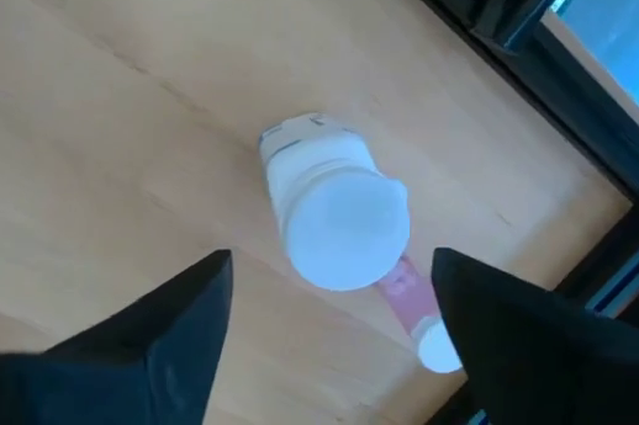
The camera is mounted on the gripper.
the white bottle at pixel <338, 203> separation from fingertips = 2 cm
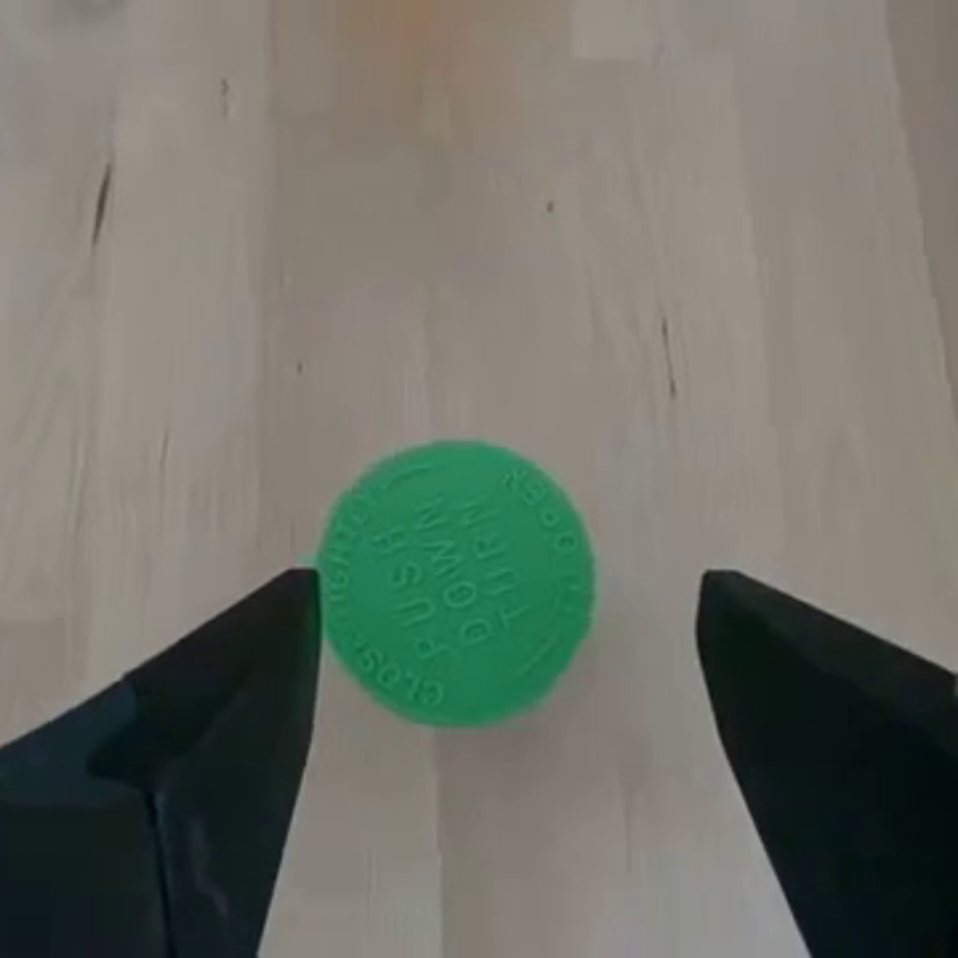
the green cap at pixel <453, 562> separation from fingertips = 2 cm
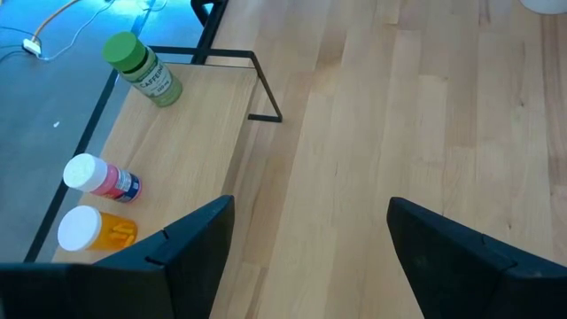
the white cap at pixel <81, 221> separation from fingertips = 29 cm
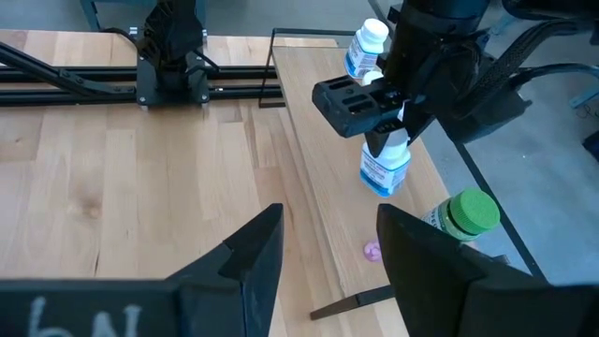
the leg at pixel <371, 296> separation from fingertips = 22 cm
